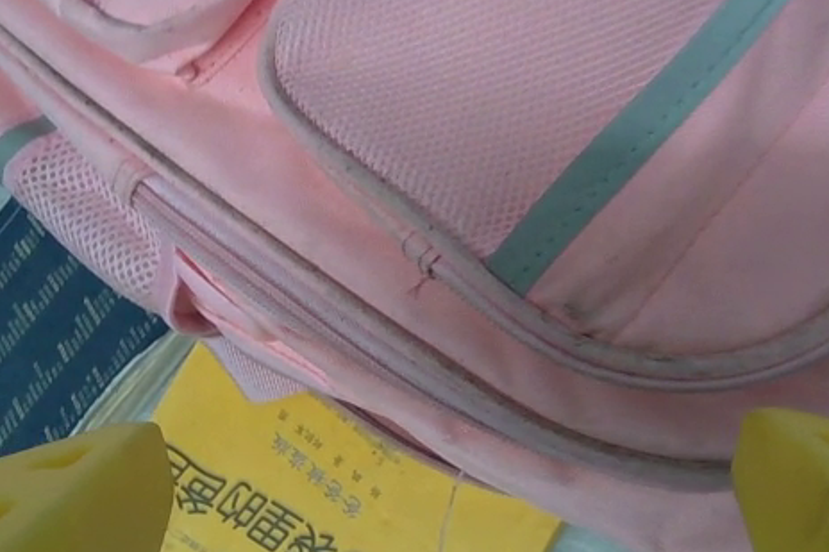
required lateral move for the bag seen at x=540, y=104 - Right.
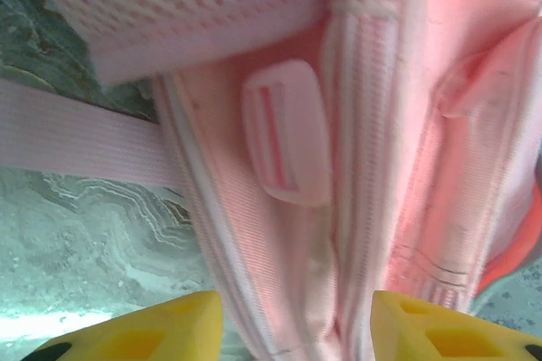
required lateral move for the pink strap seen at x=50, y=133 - Left.
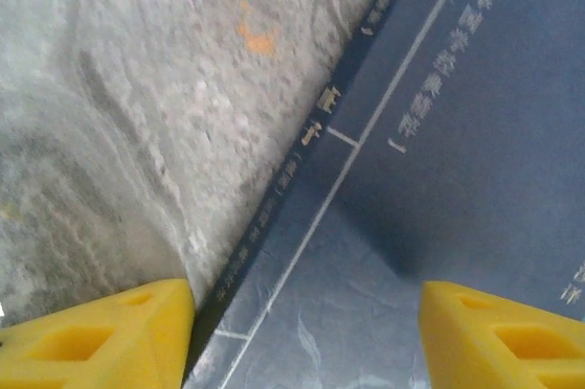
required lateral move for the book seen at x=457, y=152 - Right.
